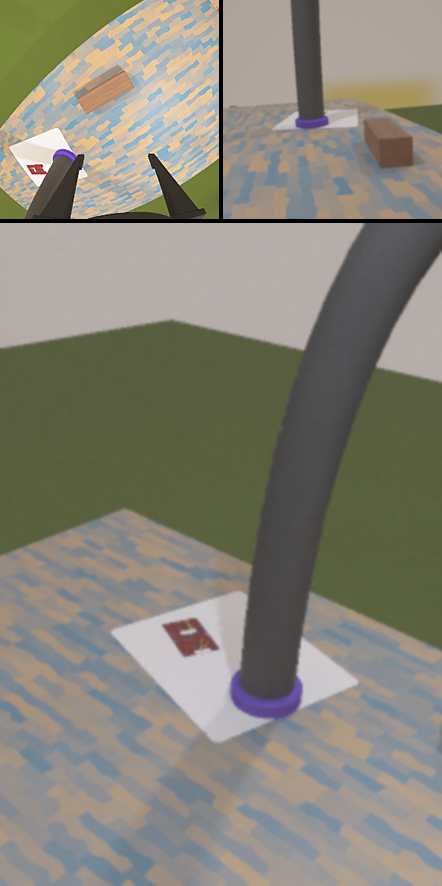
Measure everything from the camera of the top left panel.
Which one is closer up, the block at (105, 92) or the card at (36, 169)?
block
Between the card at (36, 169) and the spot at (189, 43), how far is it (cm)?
71.7
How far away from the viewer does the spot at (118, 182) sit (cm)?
53.2
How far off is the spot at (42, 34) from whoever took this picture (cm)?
110.3
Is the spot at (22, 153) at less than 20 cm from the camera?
No
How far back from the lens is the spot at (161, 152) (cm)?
48.3
